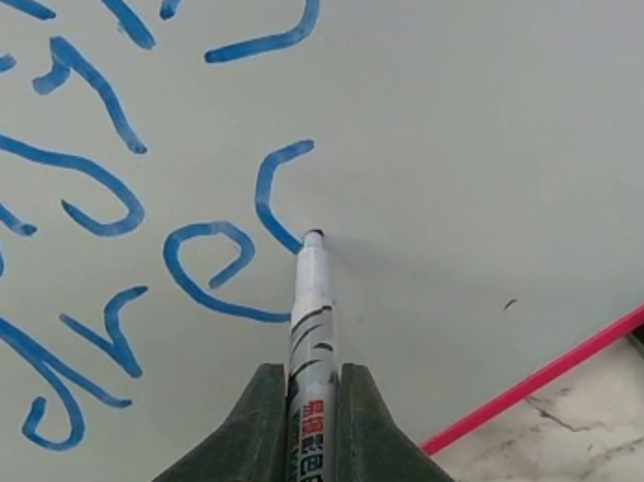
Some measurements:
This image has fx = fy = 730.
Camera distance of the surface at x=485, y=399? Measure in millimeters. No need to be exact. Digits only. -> 226
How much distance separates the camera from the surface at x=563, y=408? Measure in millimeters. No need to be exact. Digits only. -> 238
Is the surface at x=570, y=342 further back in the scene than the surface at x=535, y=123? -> yes
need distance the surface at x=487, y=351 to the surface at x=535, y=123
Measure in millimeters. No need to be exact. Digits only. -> 71
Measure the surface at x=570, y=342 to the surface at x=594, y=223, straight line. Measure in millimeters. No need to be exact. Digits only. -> 41
